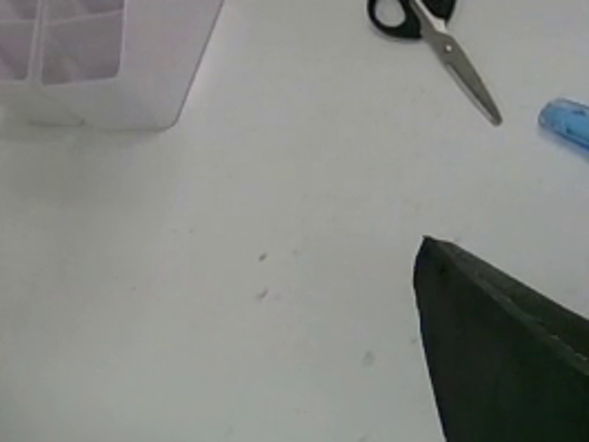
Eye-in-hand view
the spot at pixel 5,338 minus the spot at pixel 576,358 depth:
22.3 inches
the spot at pixel 505,249 z distance from camera:
19.4 inches
farther from camera (the spot at pixel 412,260 vs the spot at pixel 21,65):
the spot at pixel 21,65
the spot at pixel 481,283 depth:
4.8 inches
range to the spot at pixel 470,16:
23.0 inches
